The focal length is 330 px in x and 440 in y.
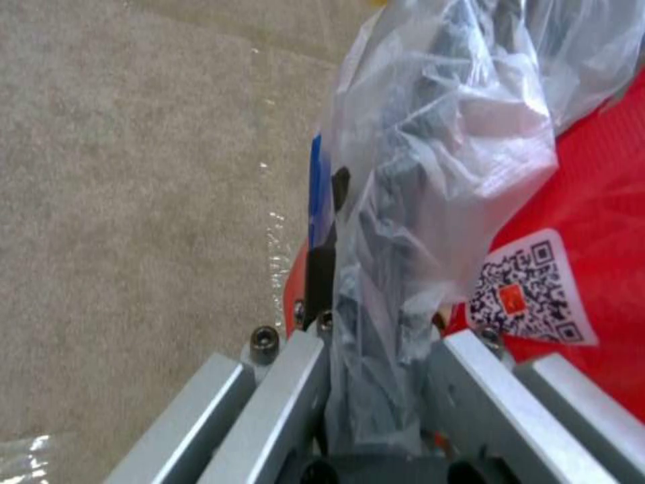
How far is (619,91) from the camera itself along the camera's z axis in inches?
3.53

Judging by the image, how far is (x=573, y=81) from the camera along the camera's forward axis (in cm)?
9.8

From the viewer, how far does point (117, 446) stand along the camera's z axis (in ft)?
1.157

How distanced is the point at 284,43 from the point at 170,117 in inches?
12.88

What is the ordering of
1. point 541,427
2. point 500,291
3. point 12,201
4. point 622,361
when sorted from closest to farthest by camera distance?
1. point 541,427
2. point 622,361
3. point 500,291
4. point 12,201

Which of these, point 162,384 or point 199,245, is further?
point 199,245

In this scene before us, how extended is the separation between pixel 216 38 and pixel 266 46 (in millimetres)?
109

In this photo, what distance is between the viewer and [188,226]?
0.488 metres

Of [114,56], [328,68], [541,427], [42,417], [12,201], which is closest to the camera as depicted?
[541,427]

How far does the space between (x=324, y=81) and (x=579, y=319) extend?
2.398 feet

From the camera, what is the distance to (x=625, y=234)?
0.083 meters

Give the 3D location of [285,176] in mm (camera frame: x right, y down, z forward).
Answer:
(-68, -89, 595)

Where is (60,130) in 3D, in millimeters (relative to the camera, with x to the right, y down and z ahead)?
(-388, -124, 479)

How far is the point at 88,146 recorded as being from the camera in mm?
484

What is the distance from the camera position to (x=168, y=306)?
43.1 cm

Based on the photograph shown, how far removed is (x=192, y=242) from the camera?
48.0cm

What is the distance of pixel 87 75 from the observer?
1.759 feet

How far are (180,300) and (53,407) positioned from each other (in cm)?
15.3

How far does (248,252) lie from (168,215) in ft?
0.402

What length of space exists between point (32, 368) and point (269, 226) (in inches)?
12.51

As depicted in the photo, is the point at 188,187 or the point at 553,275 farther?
the point at 188,187

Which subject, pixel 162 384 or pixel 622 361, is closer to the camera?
pixel 622 361

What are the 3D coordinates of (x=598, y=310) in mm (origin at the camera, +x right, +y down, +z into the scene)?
(73, 14, 87)
